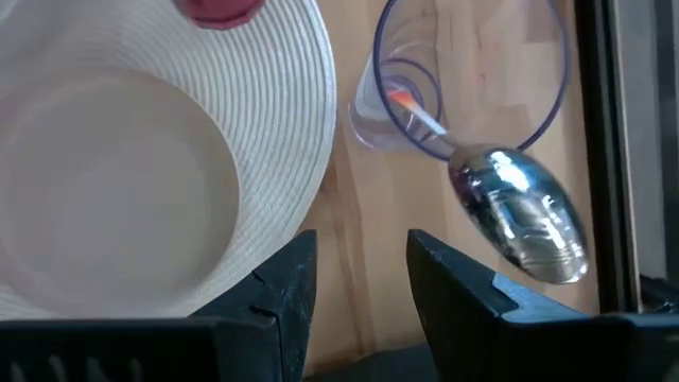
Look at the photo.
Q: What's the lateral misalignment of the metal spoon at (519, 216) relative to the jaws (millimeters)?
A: Roughly 51 mm right.
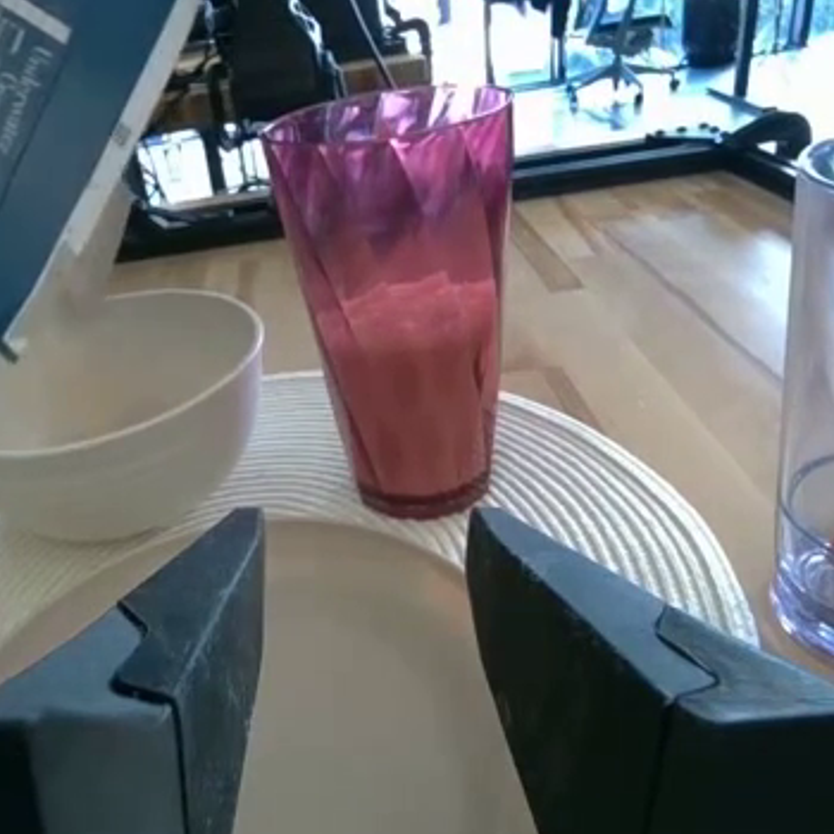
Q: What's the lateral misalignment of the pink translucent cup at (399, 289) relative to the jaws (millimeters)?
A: Roughly 18 mm right.
